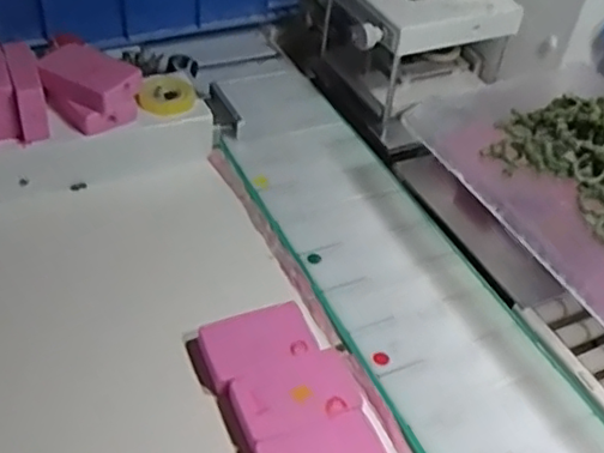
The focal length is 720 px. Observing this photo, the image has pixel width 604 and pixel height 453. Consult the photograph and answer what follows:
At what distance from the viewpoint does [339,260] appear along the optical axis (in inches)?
20.37

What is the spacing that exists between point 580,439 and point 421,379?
0.099 m

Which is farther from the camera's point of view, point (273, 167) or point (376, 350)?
point (273, 167)

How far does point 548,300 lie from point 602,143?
4.97 inches

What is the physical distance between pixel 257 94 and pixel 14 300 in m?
0.275

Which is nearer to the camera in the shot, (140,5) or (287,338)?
(287,338)

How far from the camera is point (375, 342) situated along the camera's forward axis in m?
0.469

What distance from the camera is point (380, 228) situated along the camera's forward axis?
0.548 meters

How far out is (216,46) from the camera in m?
0.758

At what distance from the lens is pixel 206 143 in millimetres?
585

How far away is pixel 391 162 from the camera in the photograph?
0.628m

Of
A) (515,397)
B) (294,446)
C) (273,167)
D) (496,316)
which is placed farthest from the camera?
(273,167)

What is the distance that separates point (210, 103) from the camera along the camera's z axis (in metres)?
0.604

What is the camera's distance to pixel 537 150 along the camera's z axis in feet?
1.529

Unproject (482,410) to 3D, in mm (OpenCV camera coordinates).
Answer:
(109, 111, 436)

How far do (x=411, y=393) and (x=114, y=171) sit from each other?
11.23 inches

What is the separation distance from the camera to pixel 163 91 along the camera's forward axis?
582mm

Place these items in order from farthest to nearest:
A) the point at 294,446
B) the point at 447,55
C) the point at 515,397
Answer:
the point at 447,55
the point at 515,397
the point at 294,446

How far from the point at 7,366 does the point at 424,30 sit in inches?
17.29

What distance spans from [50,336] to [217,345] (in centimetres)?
22.3

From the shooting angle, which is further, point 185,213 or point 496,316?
point 185,213

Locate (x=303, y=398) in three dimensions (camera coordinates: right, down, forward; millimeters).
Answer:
(1, 101, 422)

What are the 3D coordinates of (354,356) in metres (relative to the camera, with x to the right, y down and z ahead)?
(0.034, 0.084, 0.465)
